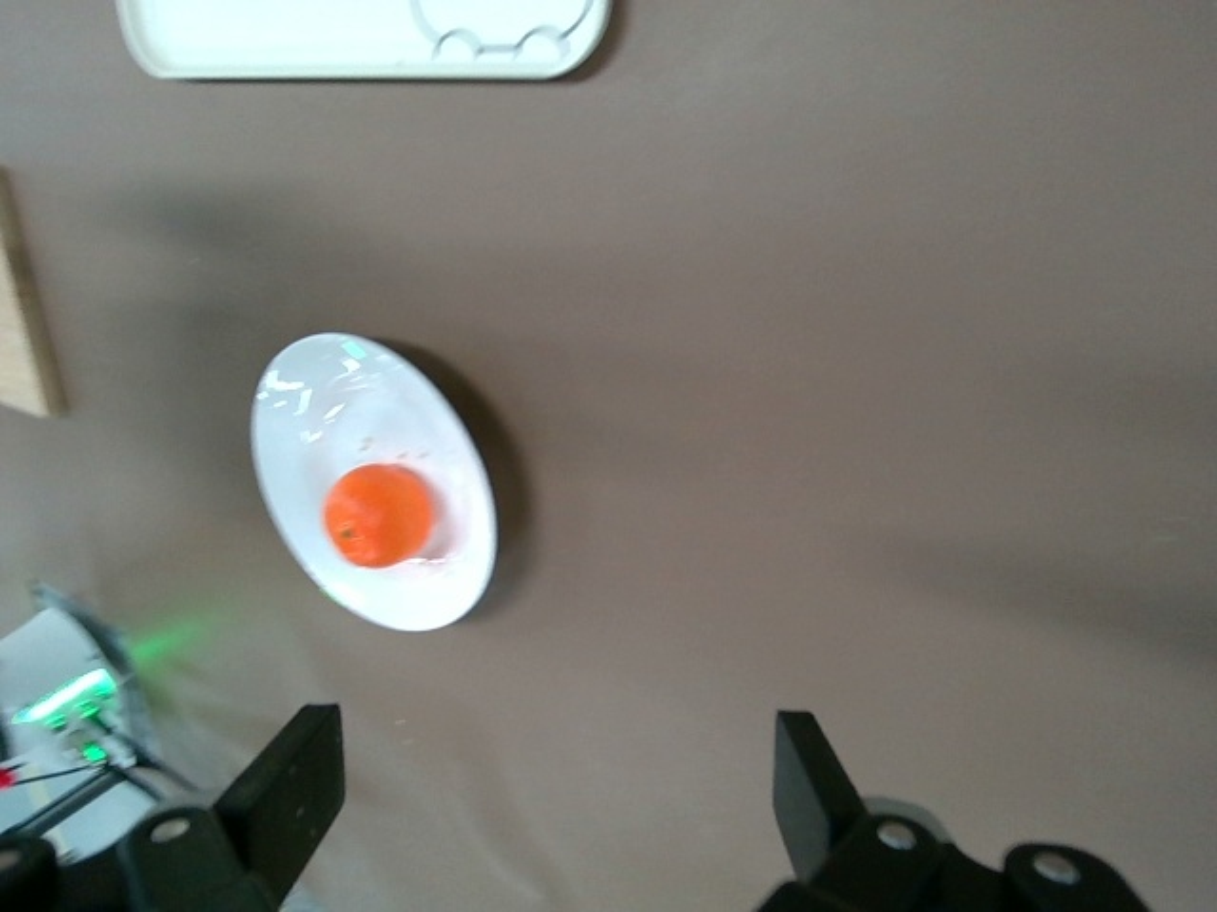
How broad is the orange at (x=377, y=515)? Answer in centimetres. around 7.6 cm
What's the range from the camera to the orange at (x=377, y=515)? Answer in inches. around 19.3 in
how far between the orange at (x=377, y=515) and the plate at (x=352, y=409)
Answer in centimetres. around 9.2 cm
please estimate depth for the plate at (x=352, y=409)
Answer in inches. around 21.0 in
